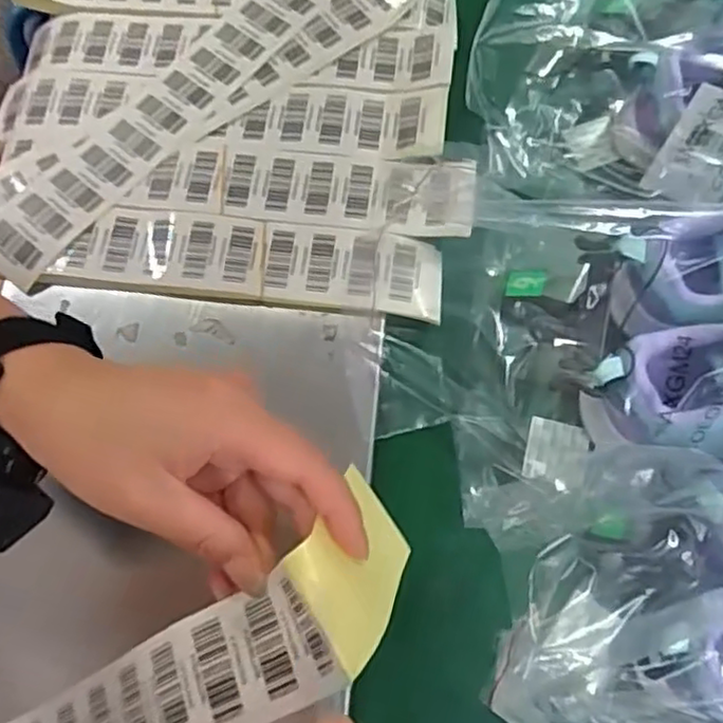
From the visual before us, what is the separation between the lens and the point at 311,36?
487 mm

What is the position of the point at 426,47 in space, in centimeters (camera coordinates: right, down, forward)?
(4.4, -21.5, 48.3)

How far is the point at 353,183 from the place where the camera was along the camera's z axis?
1.478ft

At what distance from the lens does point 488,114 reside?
431mm

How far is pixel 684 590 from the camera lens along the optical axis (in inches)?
13.70

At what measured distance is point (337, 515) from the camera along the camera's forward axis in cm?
28.1

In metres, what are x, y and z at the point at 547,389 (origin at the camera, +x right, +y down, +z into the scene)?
(0.109, 0.017, 0.417)

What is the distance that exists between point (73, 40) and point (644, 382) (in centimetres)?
44.3

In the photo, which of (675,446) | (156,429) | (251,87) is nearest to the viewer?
(156,429)

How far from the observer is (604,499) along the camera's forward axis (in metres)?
0.387

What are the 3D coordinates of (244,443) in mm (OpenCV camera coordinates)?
(-44, 31, 266)

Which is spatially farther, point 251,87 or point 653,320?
point 251,87

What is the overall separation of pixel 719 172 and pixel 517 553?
0.861 ft

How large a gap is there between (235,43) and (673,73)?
0.285m

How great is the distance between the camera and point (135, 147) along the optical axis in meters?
0.465

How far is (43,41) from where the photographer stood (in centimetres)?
50.7

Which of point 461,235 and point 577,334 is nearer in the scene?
point 577,334

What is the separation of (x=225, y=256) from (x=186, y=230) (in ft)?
0.099

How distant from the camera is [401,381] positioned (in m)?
0.418

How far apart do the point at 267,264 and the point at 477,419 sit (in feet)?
0.517

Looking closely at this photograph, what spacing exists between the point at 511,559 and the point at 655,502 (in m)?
0.083

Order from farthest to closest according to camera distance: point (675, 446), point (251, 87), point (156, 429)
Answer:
point (251, 87) > point (675, 446) > point (156, 429)

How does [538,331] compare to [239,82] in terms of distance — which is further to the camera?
[239,82]
